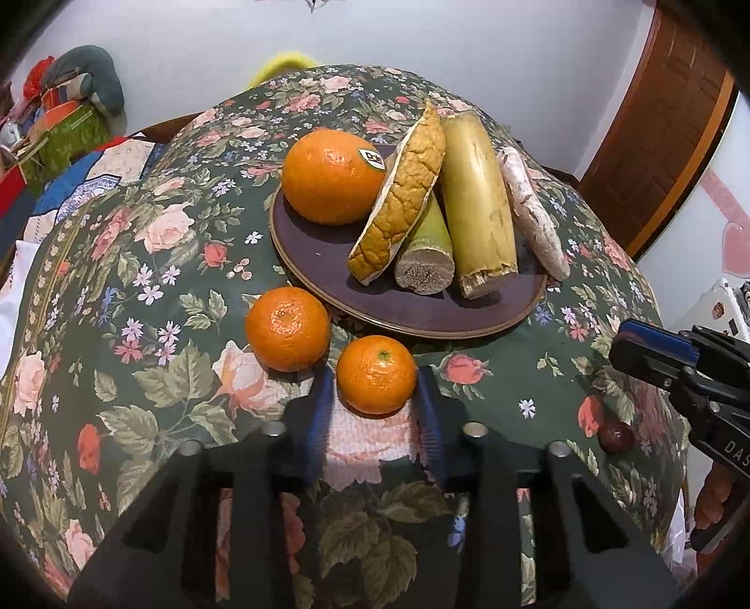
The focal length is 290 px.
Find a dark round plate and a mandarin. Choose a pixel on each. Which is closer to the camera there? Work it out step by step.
Dark round plate: pixel (313, 250), depth ≈ 16.4 cm
Mandarin: pixel (287, 324), depth ≈ 11.0 cm
Comparison: 11.0 < 16.4
Answer: mandarin
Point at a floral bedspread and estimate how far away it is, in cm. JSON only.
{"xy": [134, 358], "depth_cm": 10.0}
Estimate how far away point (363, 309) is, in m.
0.14
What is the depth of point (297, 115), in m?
0.38
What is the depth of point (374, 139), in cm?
34.2
